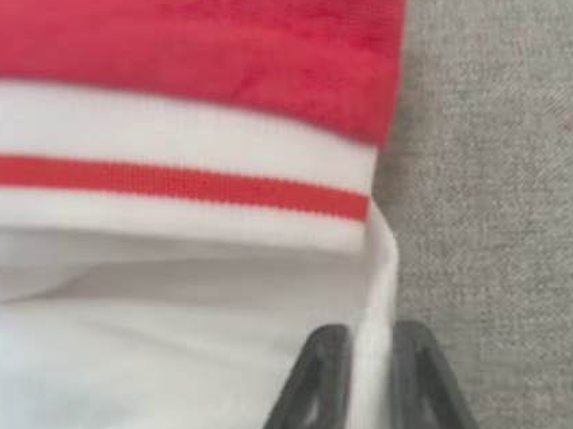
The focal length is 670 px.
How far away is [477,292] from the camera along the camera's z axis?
0.323 ft

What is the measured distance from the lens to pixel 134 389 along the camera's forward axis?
9.9 centimetres

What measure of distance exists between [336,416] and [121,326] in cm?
4.0

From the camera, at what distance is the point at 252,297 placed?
105mm

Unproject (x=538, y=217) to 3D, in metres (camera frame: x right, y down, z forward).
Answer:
(0.041, 0.000, 0.105)

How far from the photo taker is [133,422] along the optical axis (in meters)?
0.097

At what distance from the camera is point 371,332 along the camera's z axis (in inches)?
3.76

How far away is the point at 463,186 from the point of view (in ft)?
0.365

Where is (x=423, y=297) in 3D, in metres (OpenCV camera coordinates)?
(0.021, 0.012, 0.100)

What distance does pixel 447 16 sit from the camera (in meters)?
0.138

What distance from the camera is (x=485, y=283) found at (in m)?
0.099

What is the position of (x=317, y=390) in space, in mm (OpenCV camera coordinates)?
(4, 23, 86)

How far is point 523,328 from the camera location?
9.3 cm

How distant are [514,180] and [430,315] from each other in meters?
0.030
